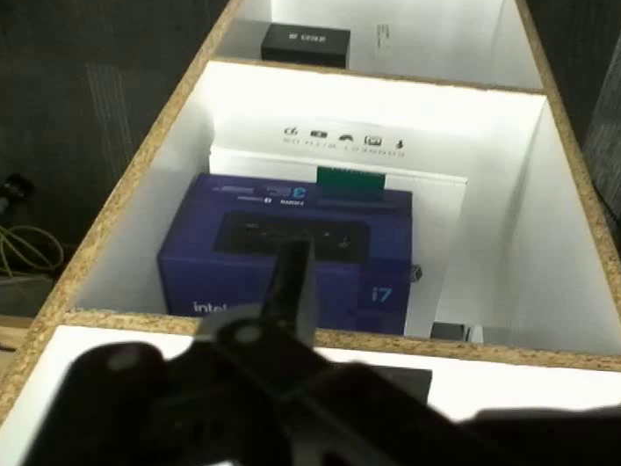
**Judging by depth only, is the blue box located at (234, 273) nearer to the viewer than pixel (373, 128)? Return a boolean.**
true

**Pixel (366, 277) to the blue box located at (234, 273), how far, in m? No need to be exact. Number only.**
0.10

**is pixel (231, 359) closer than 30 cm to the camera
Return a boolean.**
true

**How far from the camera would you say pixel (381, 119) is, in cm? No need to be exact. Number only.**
60

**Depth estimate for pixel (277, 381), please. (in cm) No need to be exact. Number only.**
10

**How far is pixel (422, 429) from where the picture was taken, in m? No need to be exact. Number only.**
0.08

